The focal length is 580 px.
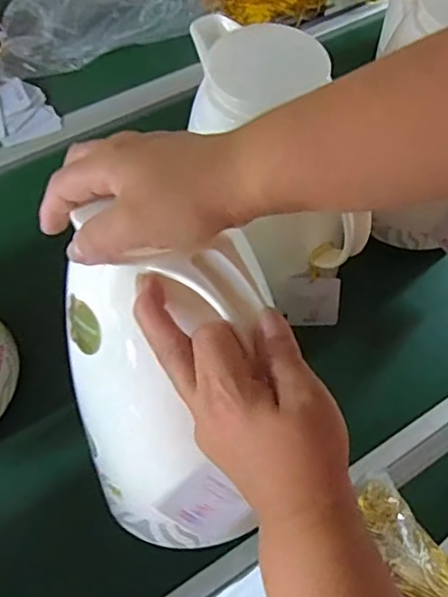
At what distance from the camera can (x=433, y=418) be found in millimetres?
524

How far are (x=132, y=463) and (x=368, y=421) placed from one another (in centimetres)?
30.1

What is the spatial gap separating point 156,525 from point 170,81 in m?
0.56

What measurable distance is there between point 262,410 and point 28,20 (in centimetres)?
74.5

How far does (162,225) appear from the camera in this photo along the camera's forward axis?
0.30 m

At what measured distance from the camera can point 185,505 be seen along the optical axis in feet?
1.29

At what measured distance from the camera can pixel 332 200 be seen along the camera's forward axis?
0.29 metres

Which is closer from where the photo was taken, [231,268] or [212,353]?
[212,353]

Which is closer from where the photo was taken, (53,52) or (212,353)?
(212,353)

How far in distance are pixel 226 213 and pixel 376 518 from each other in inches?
11.14

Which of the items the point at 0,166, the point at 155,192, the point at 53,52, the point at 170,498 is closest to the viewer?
the point at 155,192

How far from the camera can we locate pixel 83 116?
0.76m

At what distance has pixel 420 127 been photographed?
0.26 metres

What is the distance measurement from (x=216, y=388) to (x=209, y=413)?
0.51 inches

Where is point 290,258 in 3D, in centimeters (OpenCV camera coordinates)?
(6.4, -3.7, 52.9)

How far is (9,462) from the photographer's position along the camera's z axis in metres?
0.55

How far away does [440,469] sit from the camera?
508 millimetres

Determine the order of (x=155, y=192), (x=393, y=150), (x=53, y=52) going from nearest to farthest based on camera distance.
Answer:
(x=393, y=150), (x=155, y=192), (x=53, y=52)

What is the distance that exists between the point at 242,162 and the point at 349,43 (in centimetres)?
67.0

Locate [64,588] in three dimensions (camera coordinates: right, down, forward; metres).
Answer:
(-0.129, 0.241, 0.496)

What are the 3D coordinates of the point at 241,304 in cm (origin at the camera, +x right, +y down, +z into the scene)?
(1.1, 0.4, 31.5)

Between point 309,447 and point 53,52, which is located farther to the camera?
point 53,52

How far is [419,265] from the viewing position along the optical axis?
608 millimetres
